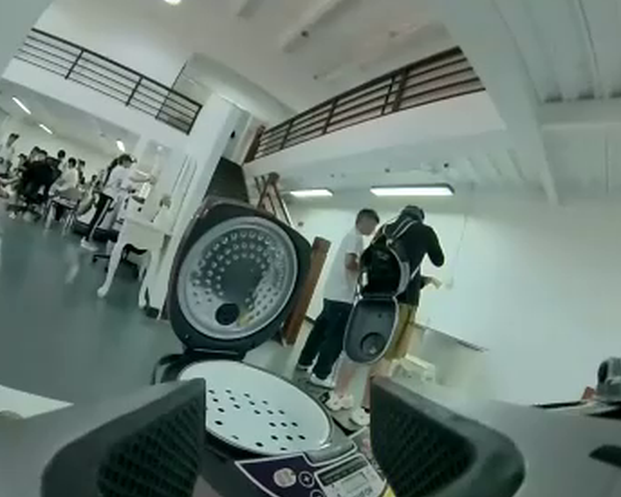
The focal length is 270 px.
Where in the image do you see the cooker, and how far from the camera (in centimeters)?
(278, 488), 19.0 centimeters

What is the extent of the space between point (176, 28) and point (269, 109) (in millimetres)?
2726

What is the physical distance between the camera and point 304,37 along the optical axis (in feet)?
15.785

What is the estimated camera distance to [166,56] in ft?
14.706

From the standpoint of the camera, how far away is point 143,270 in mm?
2855

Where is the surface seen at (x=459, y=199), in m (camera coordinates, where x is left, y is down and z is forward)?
(-1.899, -0.620, 3.250)

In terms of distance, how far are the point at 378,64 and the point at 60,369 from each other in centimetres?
611.2

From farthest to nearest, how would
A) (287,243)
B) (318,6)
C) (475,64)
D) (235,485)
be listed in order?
(318,6) → (475,64) → (287,243) → (235,485)

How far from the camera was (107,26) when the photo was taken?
3595 mm

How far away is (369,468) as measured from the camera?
259mm

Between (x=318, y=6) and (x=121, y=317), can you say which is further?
(x=318, y=6)

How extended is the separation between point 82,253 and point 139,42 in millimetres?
4439

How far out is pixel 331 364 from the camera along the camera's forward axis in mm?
2242

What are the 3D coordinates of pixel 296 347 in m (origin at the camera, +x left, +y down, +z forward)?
(0.142, 1.105, 2.917)

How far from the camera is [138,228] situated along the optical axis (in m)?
2.190

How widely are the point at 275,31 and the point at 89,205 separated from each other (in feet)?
16.410

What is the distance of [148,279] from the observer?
2231 millimetres

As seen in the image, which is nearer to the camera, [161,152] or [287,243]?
[287,243]
